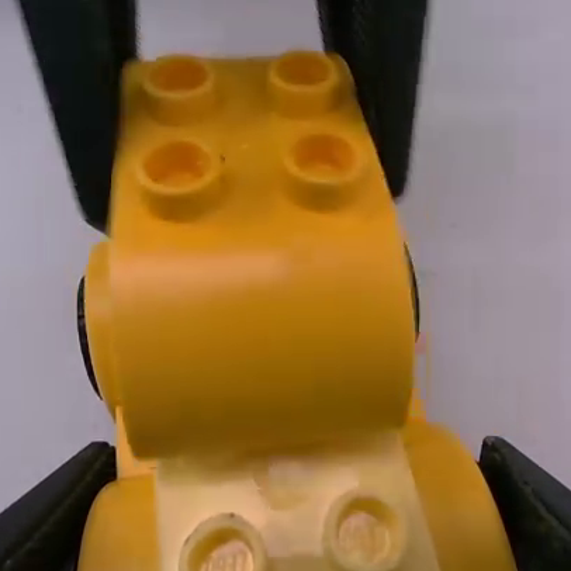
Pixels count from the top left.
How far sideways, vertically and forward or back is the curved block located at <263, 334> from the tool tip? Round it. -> The curved block located at <263, 334> is 0 cm to the left, 4 cm up and 2 cm back.
